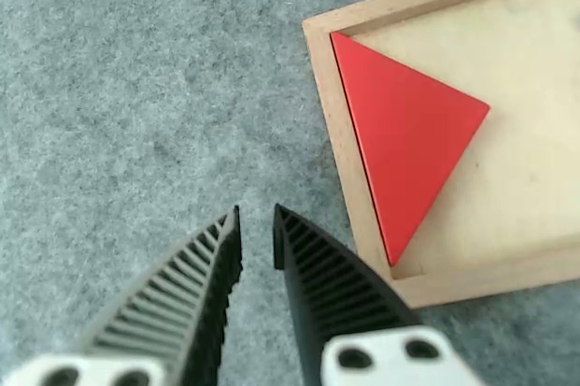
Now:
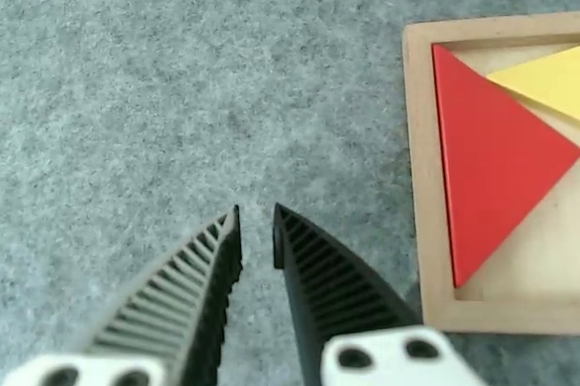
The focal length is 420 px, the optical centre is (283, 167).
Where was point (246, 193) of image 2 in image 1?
[185, 218]
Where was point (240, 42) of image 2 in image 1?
[155, 72]
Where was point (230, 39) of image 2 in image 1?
[145, 71]
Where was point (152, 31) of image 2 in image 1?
[71, 79]
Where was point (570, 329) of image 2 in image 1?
[511, 285]
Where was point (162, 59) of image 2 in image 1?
[84, 105]
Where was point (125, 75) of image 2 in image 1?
[52, 129]
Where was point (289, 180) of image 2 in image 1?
[223, 196]
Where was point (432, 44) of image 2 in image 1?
[330, 33]
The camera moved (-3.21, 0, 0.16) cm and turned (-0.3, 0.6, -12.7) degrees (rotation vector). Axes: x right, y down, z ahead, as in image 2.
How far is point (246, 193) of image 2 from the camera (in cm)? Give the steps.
Same point in image 1: (185, 218)
Lens distortion: small
Corrected for the turn = (185, 218) rotated by (0.3, -0.6, 12.7) degrees = (172, 193)
Parallax in x = 172 - 246 = -74 px
Pixels from centre = 172 - 283 = -111 px
Depth = (focal length · move right - pixels from centre · move ahead) / parallax = (420 · (-3.21) - (-111) · 0.16) / (-74) = (-1348.2 - (-17.76)) / (-74) = -1330.44 / (-74) = 18.0 cm
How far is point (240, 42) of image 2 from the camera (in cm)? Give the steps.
Same point in image 1: (155, 72)
Lens distortion: small
Corrected for the turn = (155, 72) rotated by (0.3, -0.6, 12.7) degrees = (174, 43)
Parallax in x = 174 - 240 = -66 px
Pixels from centre = 174 - 283 = -109 px
Depth = (focal length · move right - pixels from centre · move ahead) / parallax = (420 · (-3.21) - (-109) · 0.16) / (-66) = (-1348.2 - (-17.44)) / (-66) = -1330.76 / (-66) = 20.2 cm
